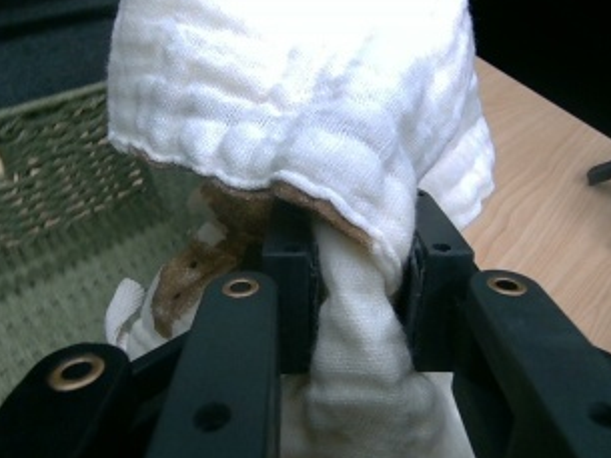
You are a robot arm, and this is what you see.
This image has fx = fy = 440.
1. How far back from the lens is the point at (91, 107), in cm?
Approx. 29.3 cm.
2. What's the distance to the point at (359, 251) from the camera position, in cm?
Approx. 8.5 cm.
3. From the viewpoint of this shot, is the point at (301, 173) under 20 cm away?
Yes.
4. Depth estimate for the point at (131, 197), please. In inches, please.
Approx. 14.7 in.
